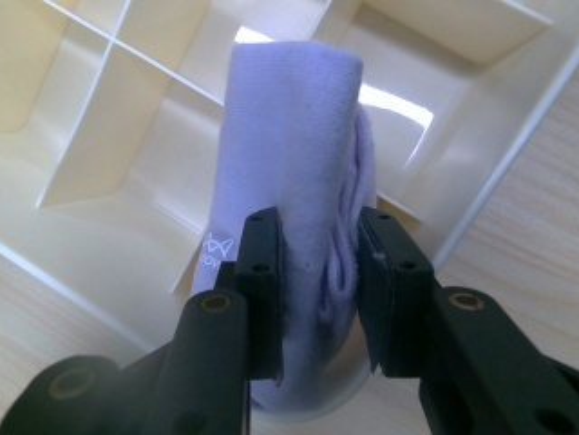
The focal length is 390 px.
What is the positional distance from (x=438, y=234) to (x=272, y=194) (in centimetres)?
4.1

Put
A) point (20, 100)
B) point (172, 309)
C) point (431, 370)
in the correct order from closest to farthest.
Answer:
point (431, 370), point (172, 309), point (20, 100)

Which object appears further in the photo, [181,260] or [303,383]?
[181,260]

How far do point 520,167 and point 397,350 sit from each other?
11.8 centimetres

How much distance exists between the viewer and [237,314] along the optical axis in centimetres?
6.7

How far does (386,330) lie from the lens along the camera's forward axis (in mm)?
77

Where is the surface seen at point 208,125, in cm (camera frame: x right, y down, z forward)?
(-3.6, -4.0, 17.3)

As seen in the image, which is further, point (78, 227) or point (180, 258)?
point (180, 258)

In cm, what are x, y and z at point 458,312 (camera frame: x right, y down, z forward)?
(2.8, 1.6, 6.6)

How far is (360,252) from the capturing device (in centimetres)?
9.3

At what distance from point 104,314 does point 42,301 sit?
0.393ft

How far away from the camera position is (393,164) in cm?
16.5

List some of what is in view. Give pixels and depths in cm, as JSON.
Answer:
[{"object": "rolled lilac sock", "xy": [297, 154], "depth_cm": 8.8}]

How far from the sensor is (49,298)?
19.6 cm

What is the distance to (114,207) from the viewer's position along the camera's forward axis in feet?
0.554

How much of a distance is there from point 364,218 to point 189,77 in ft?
0.376

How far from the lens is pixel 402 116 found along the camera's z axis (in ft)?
0.532

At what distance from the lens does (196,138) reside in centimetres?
17.5
